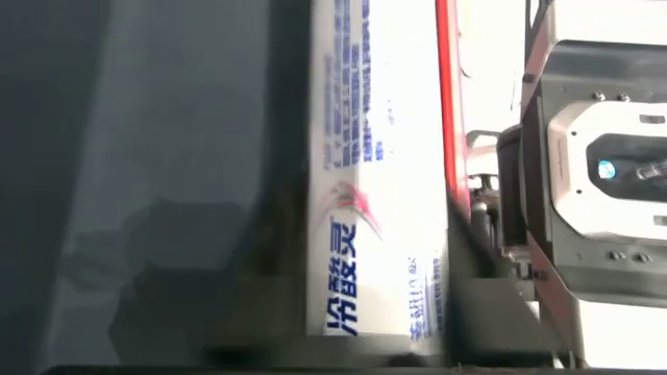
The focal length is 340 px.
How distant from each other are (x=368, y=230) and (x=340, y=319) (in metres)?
0.02

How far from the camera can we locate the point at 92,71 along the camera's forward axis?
148mm

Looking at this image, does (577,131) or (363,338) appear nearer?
(363,338)

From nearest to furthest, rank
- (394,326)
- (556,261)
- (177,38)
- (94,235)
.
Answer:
1. (394,326)
2. (94,235)
3. (177,38)
4. (556,261)

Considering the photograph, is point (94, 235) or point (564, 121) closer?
point (94, 235)

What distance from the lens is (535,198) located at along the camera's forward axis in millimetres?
363

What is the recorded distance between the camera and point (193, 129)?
0.484ft

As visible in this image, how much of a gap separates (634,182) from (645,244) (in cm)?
6.1

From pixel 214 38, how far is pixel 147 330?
5.08 inches

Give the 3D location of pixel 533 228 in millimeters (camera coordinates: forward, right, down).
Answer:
(362, 212, 40)

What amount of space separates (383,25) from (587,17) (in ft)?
1.21

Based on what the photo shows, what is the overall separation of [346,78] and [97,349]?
13.5cm

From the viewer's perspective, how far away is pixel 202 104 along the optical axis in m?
0.15

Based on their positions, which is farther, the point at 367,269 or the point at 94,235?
the point at 94,235

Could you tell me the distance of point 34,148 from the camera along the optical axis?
0.14 metres

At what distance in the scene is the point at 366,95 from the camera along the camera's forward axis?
0.279ft

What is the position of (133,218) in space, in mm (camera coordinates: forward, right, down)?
(138, -82, 11)

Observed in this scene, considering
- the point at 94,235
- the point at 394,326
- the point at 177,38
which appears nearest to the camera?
the point at 394,326

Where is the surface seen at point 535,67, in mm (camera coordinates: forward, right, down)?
(371, 219, -136)

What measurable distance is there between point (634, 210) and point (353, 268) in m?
0.38

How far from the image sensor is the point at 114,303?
0.430 ft

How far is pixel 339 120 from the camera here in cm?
8.6

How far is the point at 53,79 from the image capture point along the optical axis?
14.5 cm
